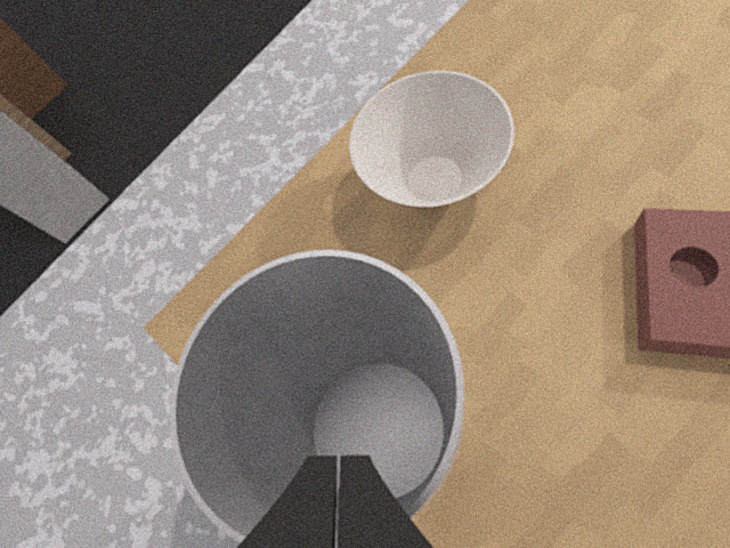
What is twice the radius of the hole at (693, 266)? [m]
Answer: 0.021
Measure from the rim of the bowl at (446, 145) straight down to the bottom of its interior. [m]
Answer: 0.043
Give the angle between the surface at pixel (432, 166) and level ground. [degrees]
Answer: 0
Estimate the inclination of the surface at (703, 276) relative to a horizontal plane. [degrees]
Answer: 1
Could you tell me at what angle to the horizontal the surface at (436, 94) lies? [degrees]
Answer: 59
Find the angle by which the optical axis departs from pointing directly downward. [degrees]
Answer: 25
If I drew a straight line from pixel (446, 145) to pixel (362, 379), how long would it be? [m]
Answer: 0.149
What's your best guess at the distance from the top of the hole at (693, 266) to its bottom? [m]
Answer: 0.009
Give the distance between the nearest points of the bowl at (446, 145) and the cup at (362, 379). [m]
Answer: 0.065
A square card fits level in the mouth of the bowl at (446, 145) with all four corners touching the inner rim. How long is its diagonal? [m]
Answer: 0.085
